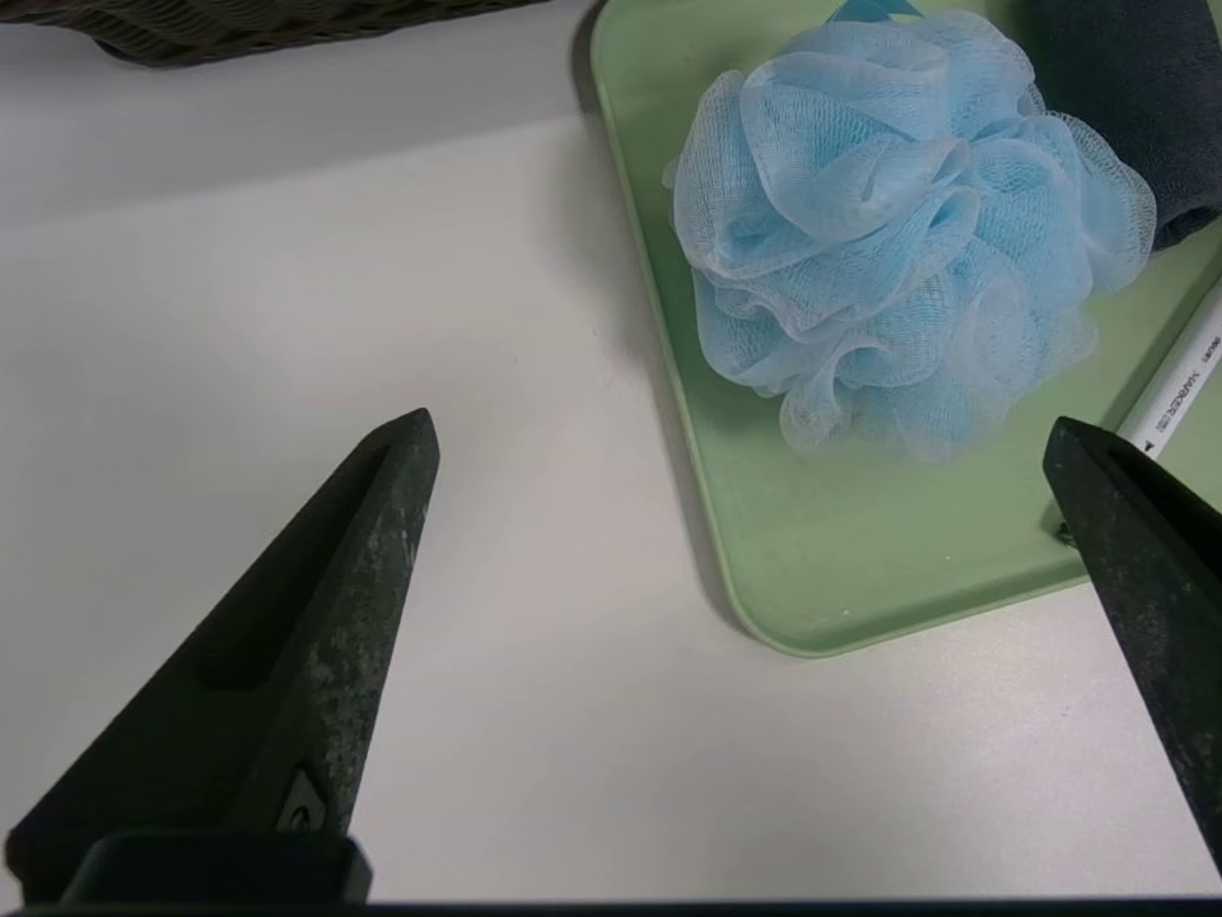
Compared with the tray at (881, 561), is the pouf farther from the camera or closer to it?

Closer.

In the image, is the tray at (881, 561) up or down from the pouf?

Down.

Would the pouf need to be nudged right or left to be horizontally centred in the image?

Left.

Say right or left: which way should the tray at (881, 561) move to be centred horizontally in this photo?

Left.

is a 10 inches opening between the fingers too small for the pouf?

No.

